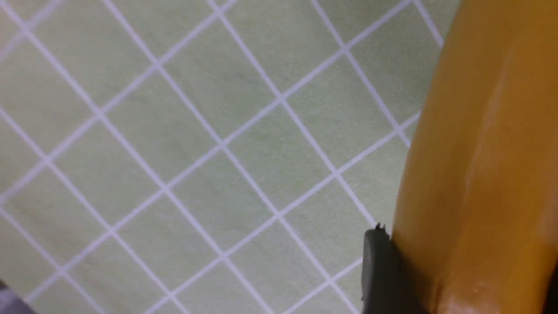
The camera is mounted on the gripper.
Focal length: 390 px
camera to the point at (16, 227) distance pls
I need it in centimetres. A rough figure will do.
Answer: 22 centimetres
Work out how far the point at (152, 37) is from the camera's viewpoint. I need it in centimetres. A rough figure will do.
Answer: 19 centimetres
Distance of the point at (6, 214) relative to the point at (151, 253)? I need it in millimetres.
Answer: 81 millimetres
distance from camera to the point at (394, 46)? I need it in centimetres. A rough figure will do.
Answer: 20 centimetres
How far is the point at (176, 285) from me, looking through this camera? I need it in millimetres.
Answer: 228 millimetres
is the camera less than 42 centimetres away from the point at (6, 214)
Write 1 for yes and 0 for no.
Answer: 1
